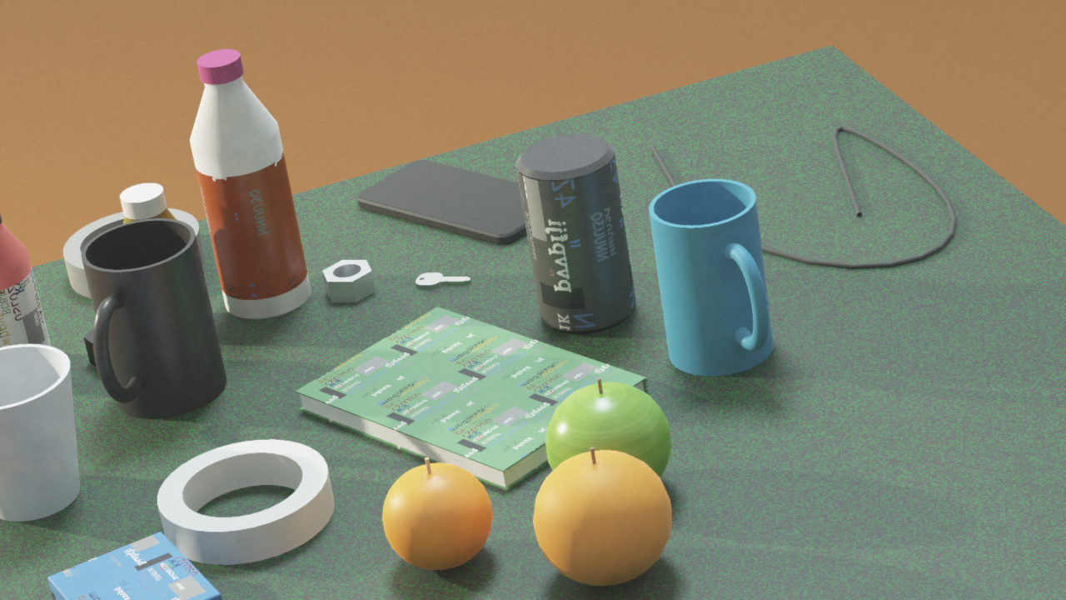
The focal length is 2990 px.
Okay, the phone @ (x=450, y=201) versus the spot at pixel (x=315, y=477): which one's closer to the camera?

the spot at pixel (x=315, y=477)

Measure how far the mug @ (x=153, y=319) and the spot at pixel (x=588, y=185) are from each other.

0.30 m

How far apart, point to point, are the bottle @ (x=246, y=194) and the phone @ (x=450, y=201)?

0.20 m

